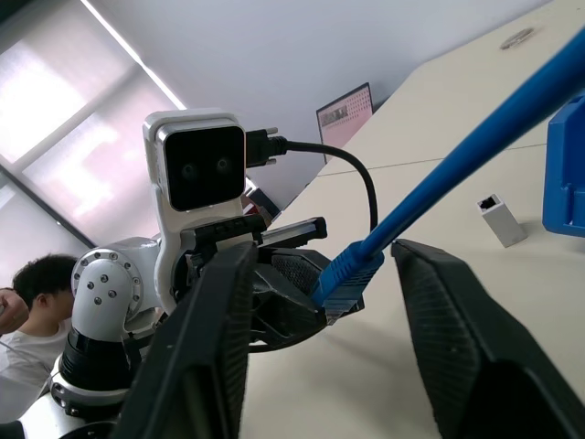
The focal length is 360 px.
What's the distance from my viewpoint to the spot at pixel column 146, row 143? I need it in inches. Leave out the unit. 6.8
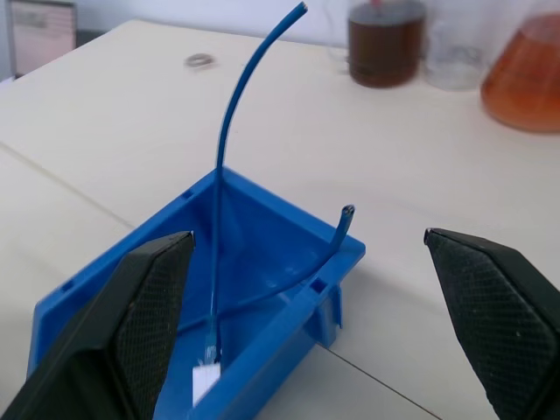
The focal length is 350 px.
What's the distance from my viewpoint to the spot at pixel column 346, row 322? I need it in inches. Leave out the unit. 9.3
